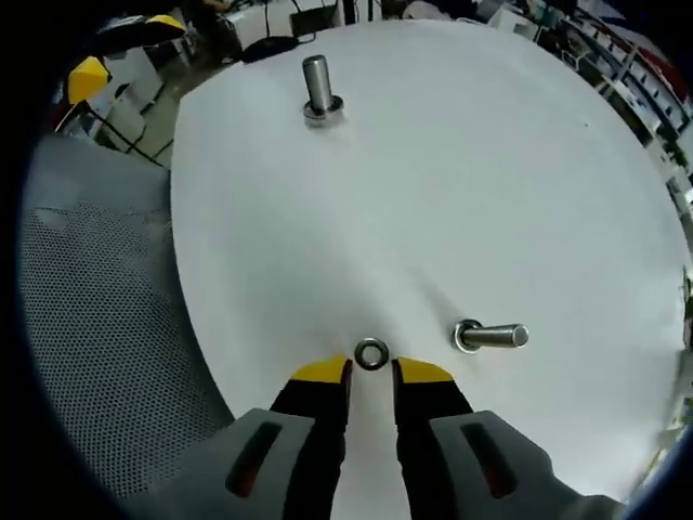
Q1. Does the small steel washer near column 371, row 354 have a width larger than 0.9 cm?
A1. yes

